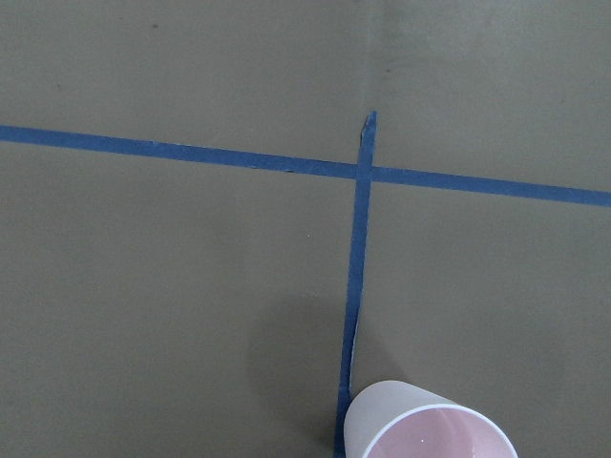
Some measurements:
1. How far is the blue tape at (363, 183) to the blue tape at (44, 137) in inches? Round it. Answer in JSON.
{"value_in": 8}
